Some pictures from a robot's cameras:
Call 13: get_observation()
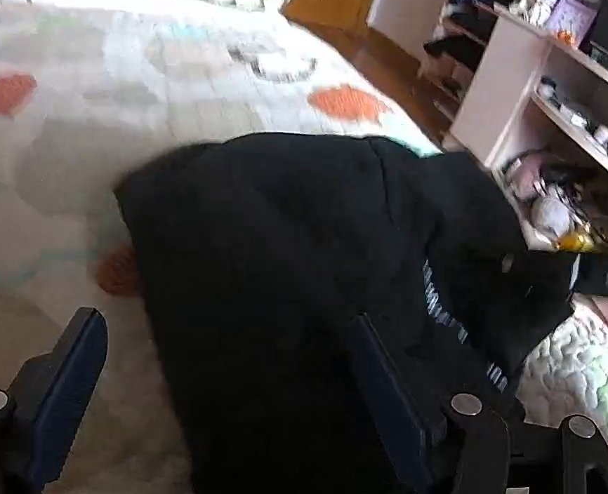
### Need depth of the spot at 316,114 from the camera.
401 millimeters

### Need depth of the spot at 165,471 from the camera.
147 millimeters

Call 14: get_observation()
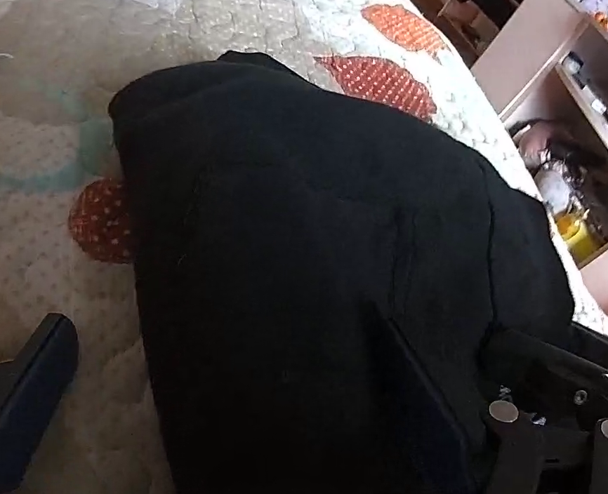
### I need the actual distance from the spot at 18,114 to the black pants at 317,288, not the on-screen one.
131 millimeters

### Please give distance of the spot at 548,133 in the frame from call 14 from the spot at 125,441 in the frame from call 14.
1701 millimeters

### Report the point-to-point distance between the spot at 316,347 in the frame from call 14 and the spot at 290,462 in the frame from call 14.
28 millimeters

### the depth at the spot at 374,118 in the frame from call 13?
432 millimeters

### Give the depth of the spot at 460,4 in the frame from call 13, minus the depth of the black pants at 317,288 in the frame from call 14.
1777 millimeters

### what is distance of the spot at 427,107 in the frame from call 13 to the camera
2164 millimeters

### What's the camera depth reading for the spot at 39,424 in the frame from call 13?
64 millimeters

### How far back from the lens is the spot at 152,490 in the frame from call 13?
139 millimeters

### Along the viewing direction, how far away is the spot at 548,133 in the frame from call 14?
1409 millimeters

